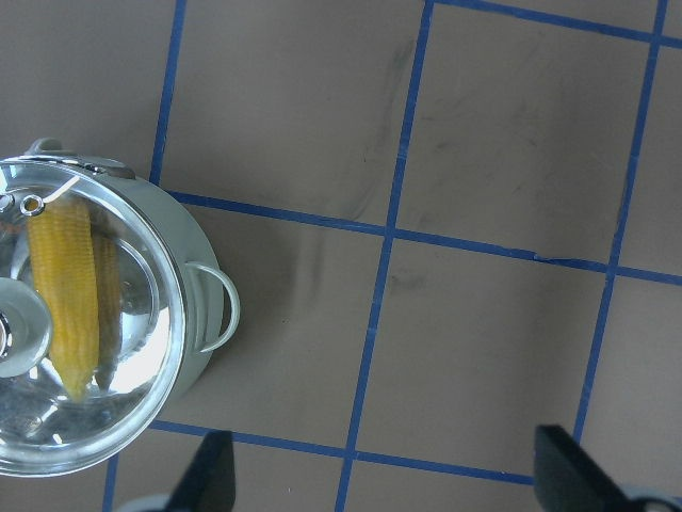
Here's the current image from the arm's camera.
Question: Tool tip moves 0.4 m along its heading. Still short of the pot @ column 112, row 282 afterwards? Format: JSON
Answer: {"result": false}

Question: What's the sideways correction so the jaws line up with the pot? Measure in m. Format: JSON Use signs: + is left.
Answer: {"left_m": 0.220}

